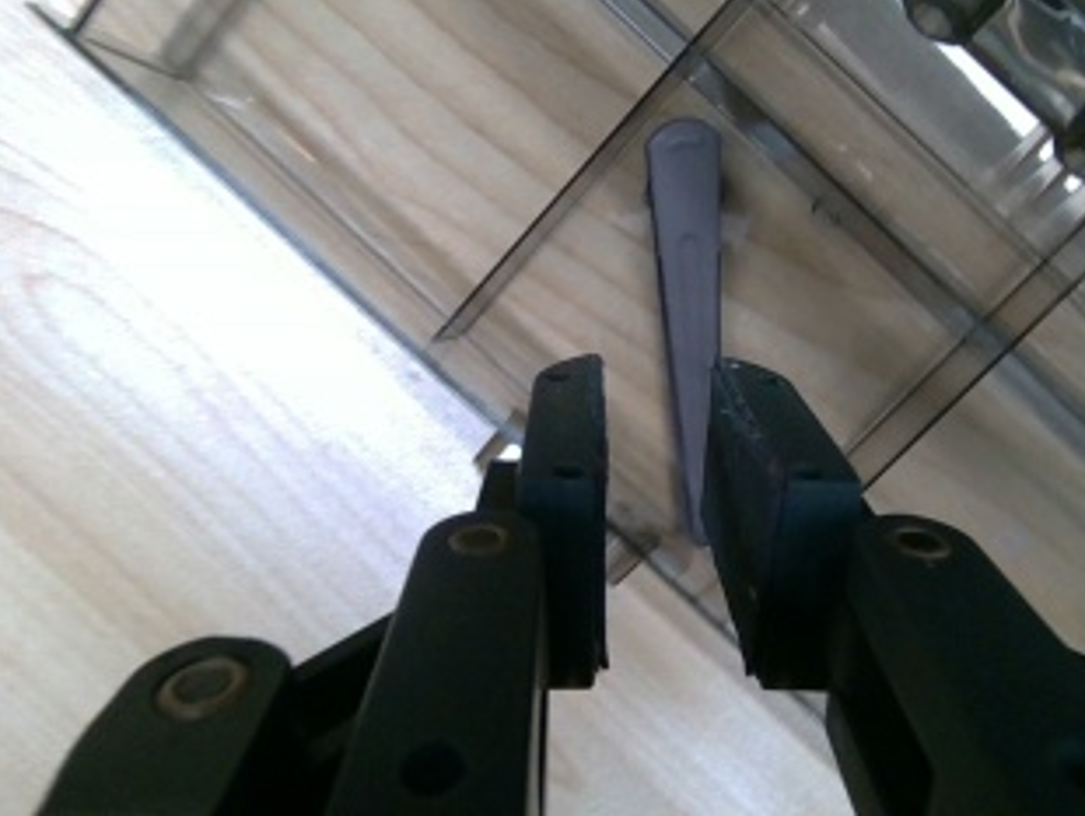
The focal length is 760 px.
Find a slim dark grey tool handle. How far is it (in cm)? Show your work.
Position in the image: (684, 141)
Endpoints: (684, 120), (684, 502)
Span in pixels = 502 - 120 = 382 px
Real span ≈ 7.2 cm
Distance = focal length * real span / span in pixels = 760 * 7.2 / 382 = 14.3 cm
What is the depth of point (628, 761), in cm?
15.9
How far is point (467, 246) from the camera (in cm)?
14.7
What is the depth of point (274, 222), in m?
0.15
